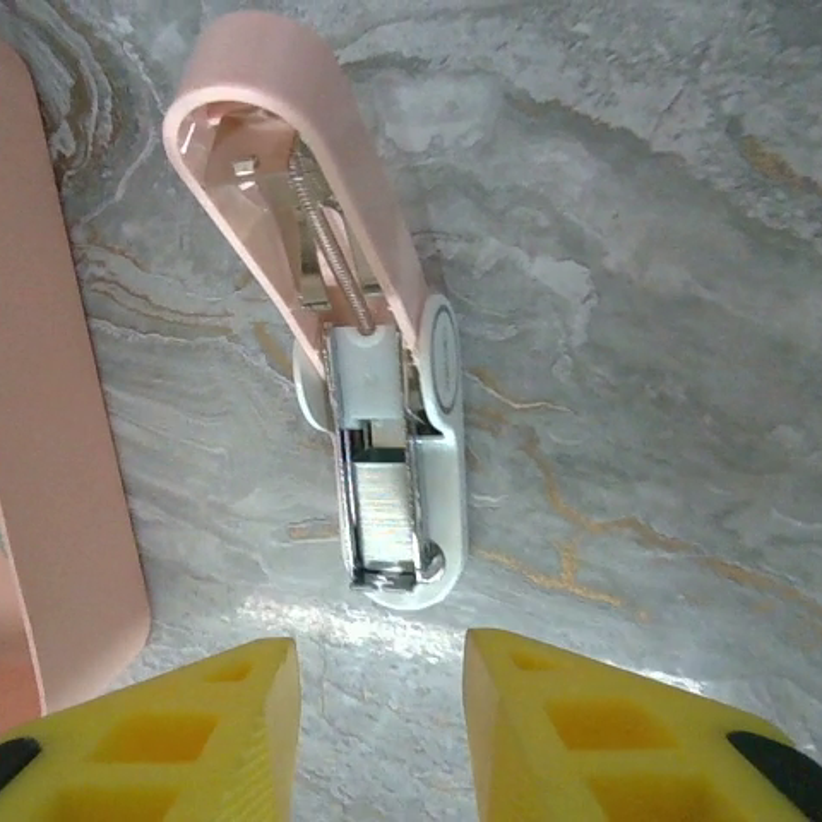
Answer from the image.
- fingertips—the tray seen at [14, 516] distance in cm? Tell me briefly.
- 8.4 centimeters.
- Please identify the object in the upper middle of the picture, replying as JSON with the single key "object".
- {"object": "stapler"}
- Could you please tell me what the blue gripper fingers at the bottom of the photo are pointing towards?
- The gripper fingers are actually yellow, not blue, and they point towards the open stapler.
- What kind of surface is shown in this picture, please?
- A grey marble-patterned surface with tan veins
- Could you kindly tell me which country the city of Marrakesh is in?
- Marrakesh is in Morocco.
